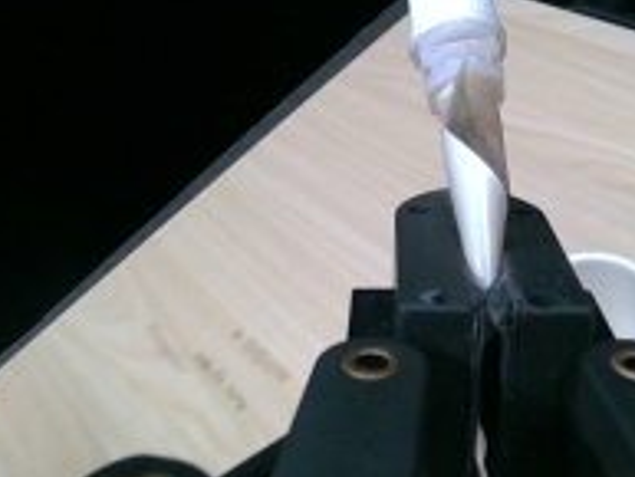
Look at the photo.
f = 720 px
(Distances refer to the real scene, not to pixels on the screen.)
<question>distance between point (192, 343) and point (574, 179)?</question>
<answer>24.0 cm</answer>
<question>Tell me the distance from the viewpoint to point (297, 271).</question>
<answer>43.1 cm</answer>
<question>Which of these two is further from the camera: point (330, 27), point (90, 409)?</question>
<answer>point (330, 27)</answer>
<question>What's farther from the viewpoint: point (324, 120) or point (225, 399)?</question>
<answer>point (324, 120)</answer>
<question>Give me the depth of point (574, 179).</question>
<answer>39.4 cm</answer>
